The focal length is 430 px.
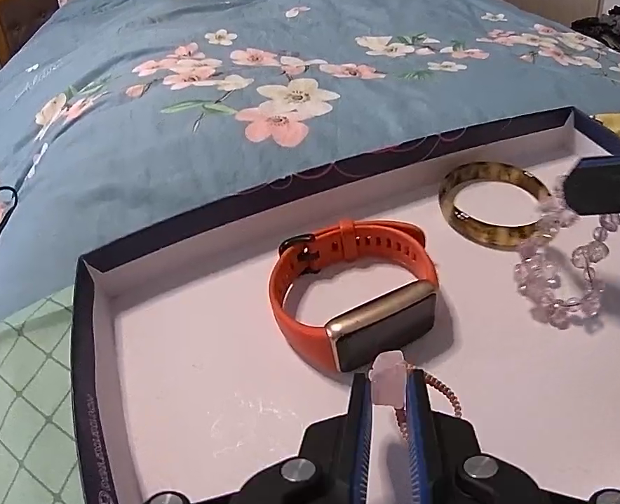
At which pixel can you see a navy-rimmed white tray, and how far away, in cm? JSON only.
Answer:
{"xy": [90, 385], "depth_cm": 14.4}

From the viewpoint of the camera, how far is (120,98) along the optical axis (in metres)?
0.503

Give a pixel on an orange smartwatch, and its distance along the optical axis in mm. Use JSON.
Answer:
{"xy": [353, 279], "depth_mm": 191}

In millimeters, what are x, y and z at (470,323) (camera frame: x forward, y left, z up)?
(166, -65, -29)

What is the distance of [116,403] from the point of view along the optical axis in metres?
0.157

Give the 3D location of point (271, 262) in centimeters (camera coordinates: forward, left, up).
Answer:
(20.5, 1.8, -0.5)

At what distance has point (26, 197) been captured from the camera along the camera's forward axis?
16.33 inches

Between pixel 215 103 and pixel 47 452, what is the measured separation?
1.304 ft

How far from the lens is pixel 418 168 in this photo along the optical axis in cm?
22.1

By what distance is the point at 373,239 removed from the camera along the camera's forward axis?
0.622ft

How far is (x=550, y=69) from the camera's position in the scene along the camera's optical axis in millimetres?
571

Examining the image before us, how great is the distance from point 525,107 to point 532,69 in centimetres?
18.0

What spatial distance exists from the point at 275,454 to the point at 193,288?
0.091m

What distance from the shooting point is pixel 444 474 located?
7.4 centimetres

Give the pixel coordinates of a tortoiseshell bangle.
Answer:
(490,206)

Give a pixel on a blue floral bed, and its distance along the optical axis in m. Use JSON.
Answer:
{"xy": [241, 69], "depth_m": 0.555}

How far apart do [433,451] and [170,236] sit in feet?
0.508

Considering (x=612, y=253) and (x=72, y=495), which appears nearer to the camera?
(x=72, y=495)

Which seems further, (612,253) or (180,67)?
(180,67)

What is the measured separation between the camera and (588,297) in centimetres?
16.3

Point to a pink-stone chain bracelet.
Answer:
(390, 378)

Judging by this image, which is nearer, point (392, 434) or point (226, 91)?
point (392, 434)

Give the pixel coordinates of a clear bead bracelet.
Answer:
(564, 272)
